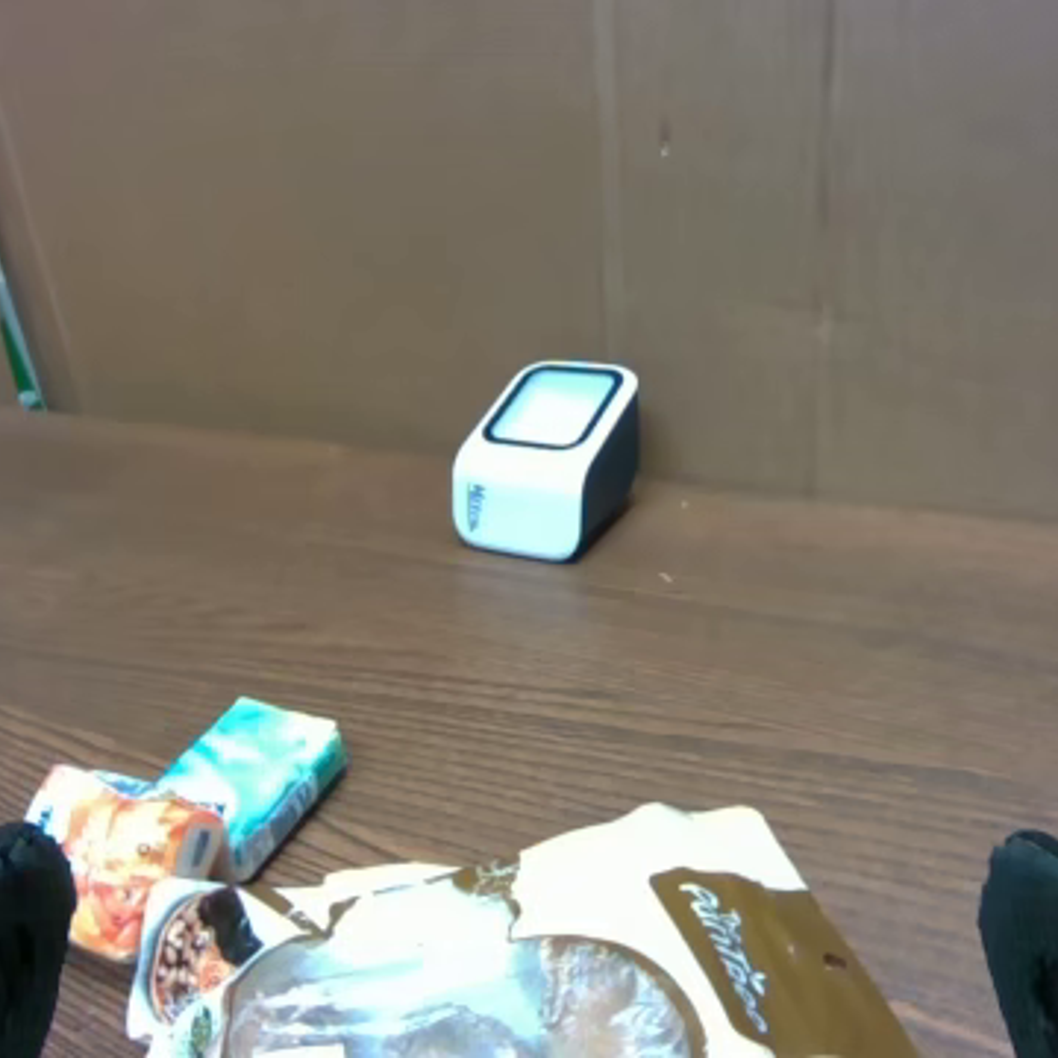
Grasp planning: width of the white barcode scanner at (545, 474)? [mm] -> 118 mm
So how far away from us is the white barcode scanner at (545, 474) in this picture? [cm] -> 55.9 cm
